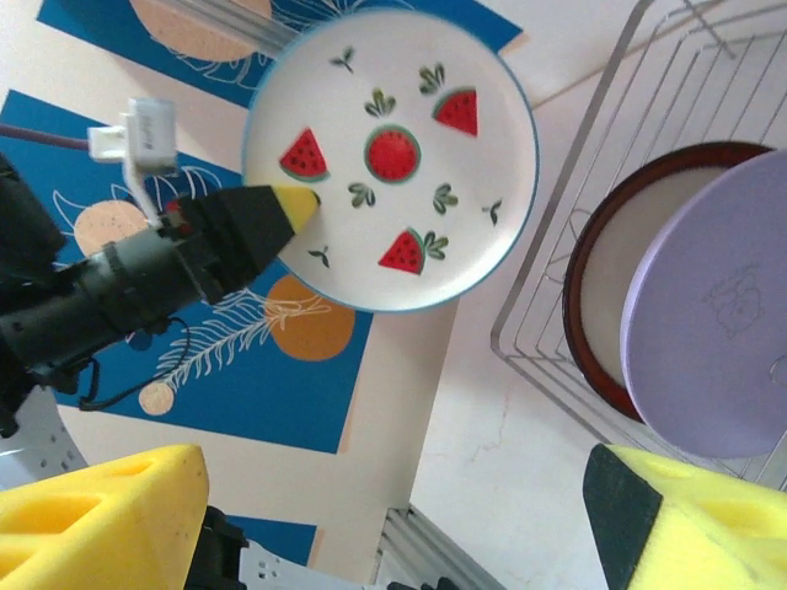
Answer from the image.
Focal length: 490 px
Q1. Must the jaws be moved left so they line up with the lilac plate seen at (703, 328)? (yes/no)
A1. no

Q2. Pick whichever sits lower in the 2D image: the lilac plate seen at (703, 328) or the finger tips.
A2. the finger tips

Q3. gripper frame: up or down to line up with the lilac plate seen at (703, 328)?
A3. down

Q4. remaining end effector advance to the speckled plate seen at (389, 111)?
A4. 29.0 cm

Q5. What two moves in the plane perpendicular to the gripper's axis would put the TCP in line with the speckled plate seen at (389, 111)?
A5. 0.6 cm left, 3.5 cm up

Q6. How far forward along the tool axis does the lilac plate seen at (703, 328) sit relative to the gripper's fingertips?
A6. 17.9 cm

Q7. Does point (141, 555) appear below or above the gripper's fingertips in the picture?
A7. below

